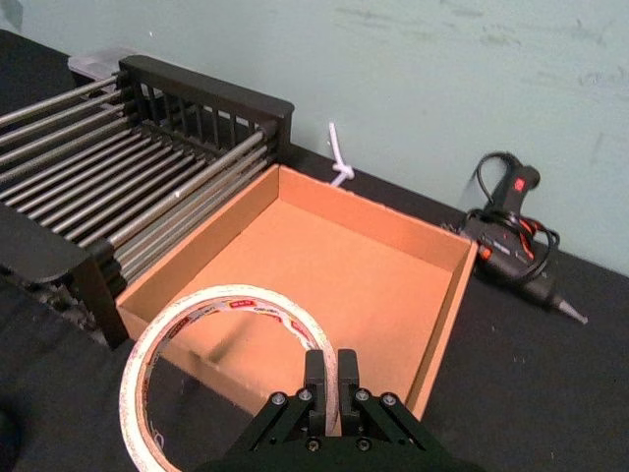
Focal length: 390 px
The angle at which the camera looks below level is 42°.
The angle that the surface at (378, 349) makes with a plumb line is 90°.
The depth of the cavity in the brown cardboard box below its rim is 3.8 cm.
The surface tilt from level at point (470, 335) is 0°.
